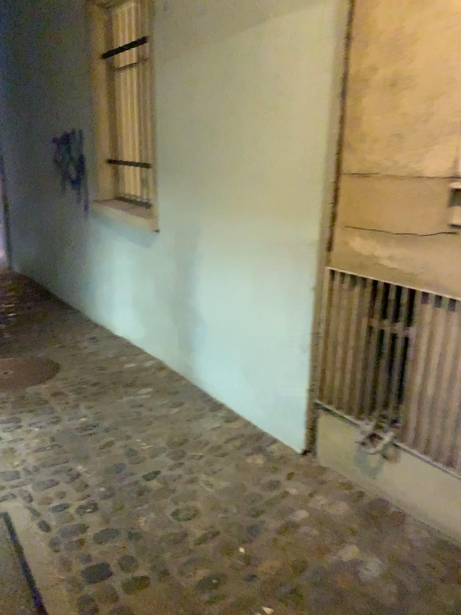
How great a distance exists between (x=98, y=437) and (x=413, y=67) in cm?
217

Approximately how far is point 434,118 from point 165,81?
6.35 ft

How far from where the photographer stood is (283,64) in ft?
6.93

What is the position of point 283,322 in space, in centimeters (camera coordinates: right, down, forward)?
(25, 10, 236)

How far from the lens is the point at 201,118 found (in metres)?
2.78

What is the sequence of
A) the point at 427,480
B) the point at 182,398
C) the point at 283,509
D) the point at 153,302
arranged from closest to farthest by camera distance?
the point at 427,480 < the point at 283,509 < the point at 182,398 < the point at 153,302

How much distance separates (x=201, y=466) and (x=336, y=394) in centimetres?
70

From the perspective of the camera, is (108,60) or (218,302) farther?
(108,60)

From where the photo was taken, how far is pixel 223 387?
293 centimetres

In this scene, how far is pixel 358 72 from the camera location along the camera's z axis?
6.12ft

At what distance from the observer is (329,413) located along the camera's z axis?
224 cm

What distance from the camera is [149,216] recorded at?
3.61m

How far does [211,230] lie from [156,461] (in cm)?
125

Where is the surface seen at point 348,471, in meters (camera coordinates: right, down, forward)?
(0.50, 0.72, 2.17)

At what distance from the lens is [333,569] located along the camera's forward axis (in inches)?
67.0

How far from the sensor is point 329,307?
215 centimetres

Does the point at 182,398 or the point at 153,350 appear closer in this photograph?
the point at 182,398

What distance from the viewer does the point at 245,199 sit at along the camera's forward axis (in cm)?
250

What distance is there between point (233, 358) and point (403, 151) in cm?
145

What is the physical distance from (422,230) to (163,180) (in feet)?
6.48

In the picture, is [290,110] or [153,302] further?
[153,302]

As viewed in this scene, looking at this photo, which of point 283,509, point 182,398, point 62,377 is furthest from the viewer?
point 62,377

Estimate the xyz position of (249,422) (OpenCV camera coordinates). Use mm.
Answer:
(107, 647, 2709)
